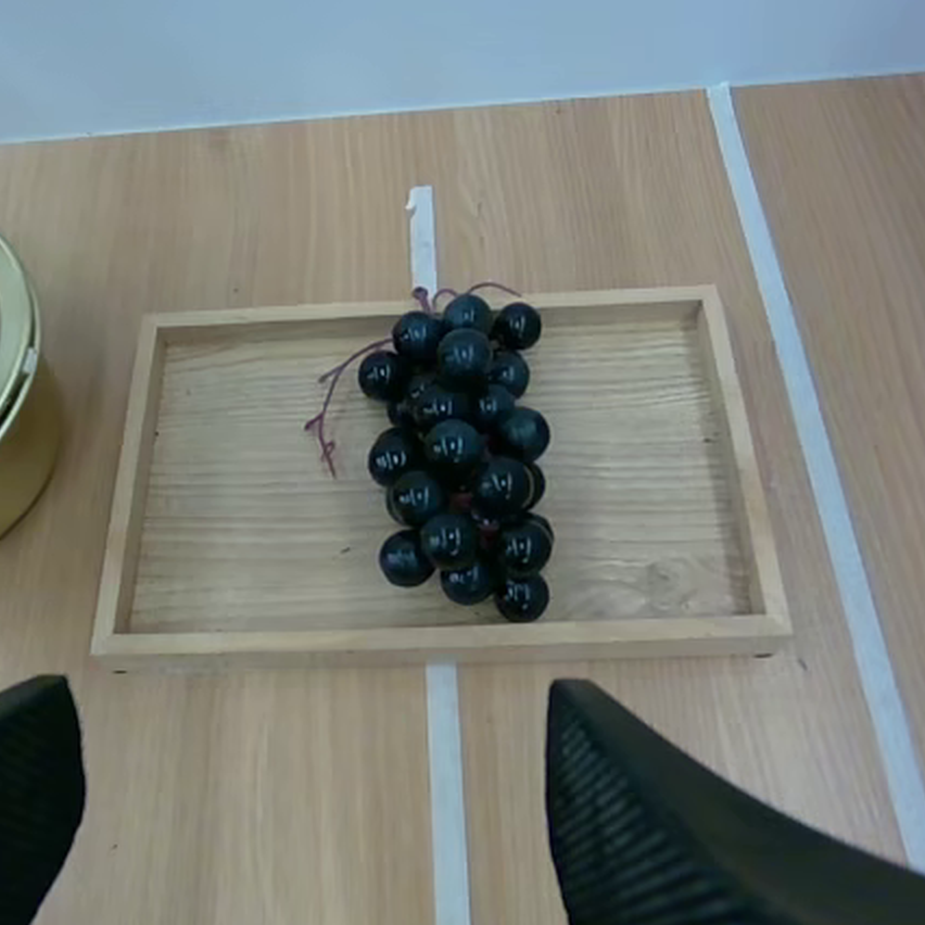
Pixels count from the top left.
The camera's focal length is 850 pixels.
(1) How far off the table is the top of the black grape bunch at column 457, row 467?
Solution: 6.7 centimeters
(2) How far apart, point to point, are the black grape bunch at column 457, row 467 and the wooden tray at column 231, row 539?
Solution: 10.8 centimeters
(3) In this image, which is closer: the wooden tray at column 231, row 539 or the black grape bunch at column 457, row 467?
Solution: The black grape bunch
